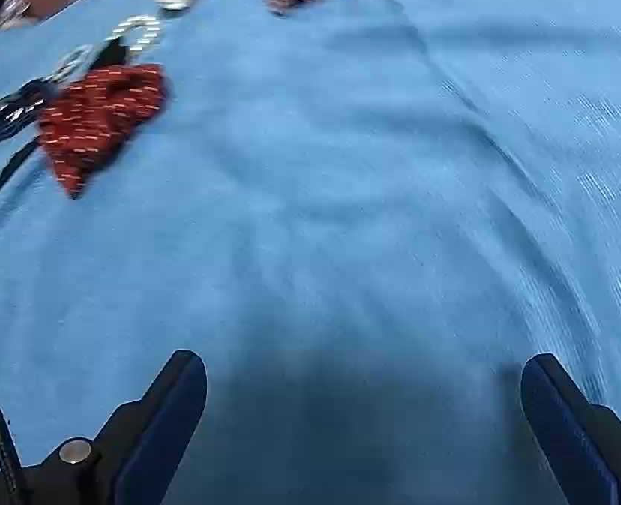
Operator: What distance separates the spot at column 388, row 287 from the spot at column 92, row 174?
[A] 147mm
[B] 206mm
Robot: [B] 206mm
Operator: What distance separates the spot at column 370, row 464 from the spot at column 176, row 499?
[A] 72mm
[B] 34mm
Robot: [A] 72mm
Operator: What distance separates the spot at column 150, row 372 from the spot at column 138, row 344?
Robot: 16mm
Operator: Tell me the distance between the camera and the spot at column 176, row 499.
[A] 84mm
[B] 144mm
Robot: [B] 144mm
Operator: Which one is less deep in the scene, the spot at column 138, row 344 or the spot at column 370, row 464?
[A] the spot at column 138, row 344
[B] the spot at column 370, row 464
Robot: [B] the spot at column 370, row 464
